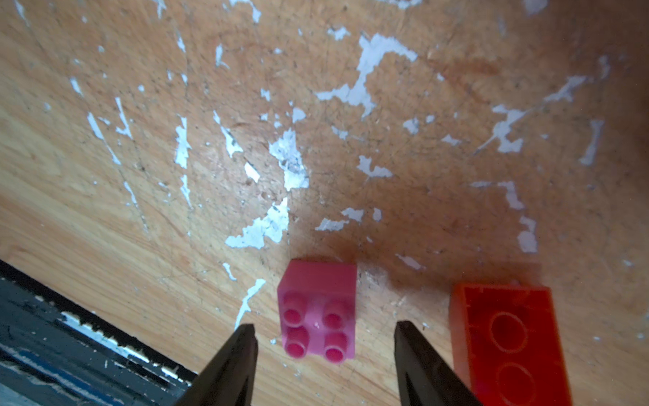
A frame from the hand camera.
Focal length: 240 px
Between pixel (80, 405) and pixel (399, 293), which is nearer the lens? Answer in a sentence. Looking at pixel (399, 293) and pixel (80, 405), what sits nearer the lens is pixel (399, 293).
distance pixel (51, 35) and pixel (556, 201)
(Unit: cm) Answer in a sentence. Pixel (556, 201) lies at a distance from pixel (51, 35) of about 21.2 centimeters.
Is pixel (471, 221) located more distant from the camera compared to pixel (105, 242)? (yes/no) no
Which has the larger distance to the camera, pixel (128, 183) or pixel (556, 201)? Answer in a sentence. Of pixel (128, 183) and pixel (556, 201), the camera is farther from pixel (128, 183).
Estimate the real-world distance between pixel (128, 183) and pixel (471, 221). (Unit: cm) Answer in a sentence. Measured point to point, pixel (128, 183) and pixel (471, 221) are 15.7 centimeters apart.
